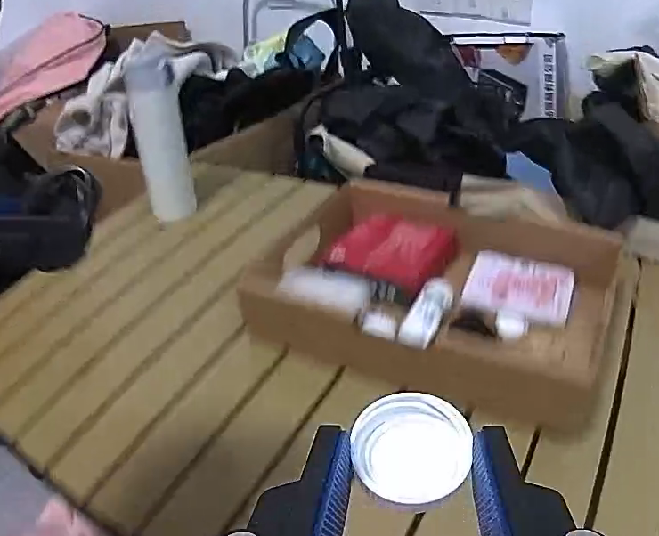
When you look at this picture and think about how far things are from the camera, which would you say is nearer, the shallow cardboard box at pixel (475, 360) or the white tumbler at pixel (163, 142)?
The nearer one is the shallow cardboard box.
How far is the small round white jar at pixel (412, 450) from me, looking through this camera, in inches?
I'd estimate 4.8 inches.
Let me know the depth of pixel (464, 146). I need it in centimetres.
78.6 centimetres.
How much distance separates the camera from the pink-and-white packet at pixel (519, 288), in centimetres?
51.4 centimetres.
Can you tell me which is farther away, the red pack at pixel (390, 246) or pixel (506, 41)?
That's pixel (506, 41).
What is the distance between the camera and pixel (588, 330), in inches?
Approximately 18.7 inches.
